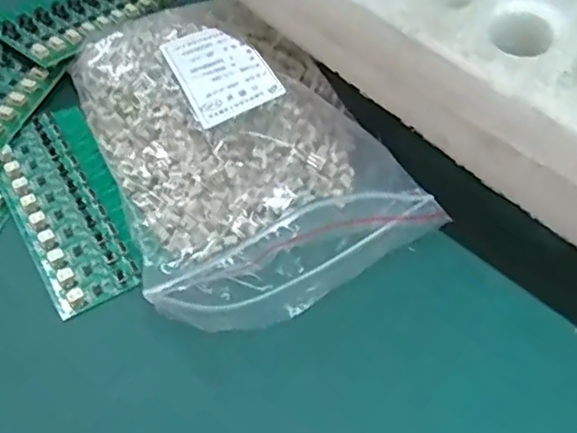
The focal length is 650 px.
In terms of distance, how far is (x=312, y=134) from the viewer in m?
0.395

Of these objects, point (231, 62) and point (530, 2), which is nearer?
point (530, 2)

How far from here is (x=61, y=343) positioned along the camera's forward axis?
0.323 metres

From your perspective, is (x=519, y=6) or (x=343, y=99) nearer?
(x=519, y=6)

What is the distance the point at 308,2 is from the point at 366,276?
5.52 inches

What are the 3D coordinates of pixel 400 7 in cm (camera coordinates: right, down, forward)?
(5.0, -9.4, 29.6)

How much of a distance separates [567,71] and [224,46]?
202 millimetres

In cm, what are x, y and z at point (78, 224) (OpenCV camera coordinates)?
(-11.8, 0.5, 36.0)

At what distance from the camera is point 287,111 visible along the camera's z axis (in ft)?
1.301

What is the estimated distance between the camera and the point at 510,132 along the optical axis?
28.0 centimetres

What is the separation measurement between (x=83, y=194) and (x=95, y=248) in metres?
0.039

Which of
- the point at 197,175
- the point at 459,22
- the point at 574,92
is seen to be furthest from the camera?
the point at 197,175

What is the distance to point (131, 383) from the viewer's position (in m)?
0.311

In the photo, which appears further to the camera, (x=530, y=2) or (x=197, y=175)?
(x=197, y=175)

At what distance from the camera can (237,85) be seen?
370mm

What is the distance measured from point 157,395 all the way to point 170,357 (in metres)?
0.019

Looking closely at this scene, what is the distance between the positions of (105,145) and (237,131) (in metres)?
0.082

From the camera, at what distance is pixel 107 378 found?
0.312 metres

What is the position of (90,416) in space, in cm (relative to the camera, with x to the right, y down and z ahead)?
(-9.5, 9.6, 30.5)

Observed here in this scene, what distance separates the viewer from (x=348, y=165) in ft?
1.267

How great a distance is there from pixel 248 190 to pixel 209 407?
12.7 cm

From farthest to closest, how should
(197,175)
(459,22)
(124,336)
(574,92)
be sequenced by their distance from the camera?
(197,175)
(124,336)
(459,22)
(574,92)

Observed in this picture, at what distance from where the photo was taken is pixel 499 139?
0.946 ft
